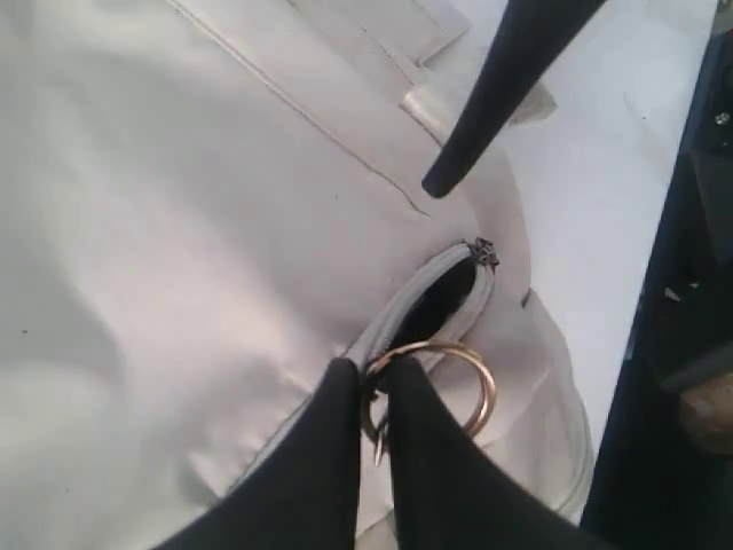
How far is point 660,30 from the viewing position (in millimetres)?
438

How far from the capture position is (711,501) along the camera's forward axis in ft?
1.133

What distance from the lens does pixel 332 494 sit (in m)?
0.071

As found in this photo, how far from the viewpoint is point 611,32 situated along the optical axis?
429mm

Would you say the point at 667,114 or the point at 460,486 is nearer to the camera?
the point at 460,486

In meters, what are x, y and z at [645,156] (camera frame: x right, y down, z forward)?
(0.198, -0.066, 0.401)

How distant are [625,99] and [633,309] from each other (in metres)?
0.156

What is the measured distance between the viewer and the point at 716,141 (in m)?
0.405

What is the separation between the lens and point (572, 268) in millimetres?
368

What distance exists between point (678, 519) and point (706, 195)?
215 mm

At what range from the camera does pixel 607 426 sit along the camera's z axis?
0.349 meters

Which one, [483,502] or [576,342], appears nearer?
[483,502]

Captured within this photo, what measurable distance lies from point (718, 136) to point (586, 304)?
165 mm

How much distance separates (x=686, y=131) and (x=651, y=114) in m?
0.027

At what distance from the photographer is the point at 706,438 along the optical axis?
1.285 feet

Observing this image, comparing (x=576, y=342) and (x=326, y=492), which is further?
(x=576, y=342)

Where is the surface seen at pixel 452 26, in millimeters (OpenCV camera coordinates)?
(62, -158, 402)
